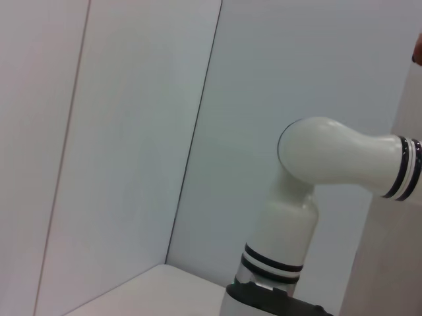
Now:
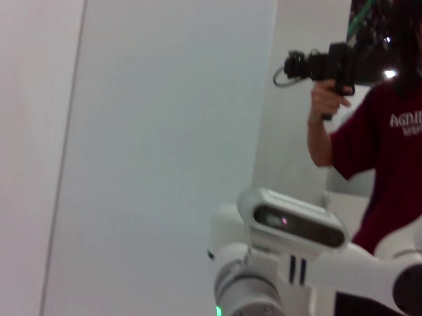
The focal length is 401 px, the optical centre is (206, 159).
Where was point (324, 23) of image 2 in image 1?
out of view
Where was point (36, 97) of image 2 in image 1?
[182, 40]
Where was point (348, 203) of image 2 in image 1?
out of view
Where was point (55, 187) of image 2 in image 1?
[191, 127]
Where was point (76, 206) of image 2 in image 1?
[208, 146]
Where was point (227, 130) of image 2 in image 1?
[367, 81]
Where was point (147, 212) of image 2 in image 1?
[273, 159]
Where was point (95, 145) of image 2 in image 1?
[230, 90]
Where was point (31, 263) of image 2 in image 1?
[168, 191]
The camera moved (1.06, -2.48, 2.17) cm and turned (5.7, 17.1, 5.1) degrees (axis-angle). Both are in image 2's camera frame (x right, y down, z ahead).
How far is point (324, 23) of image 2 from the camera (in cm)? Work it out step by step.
Match in image 1: out of view, so can't triangulate
Estimated depth ≈ 188.3 cm
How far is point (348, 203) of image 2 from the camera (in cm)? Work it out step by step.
Match in image 1: out of view, so can't triangulate
Estimated depth ≈ 172.8 cm
